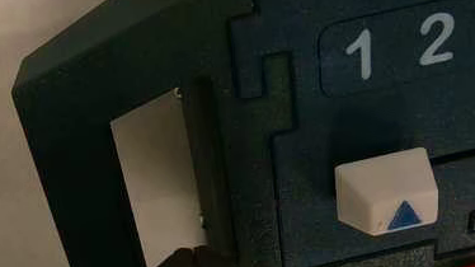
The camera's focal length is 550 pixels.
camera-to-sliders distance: 106 millimeters.
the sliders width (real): 19 millimeters.
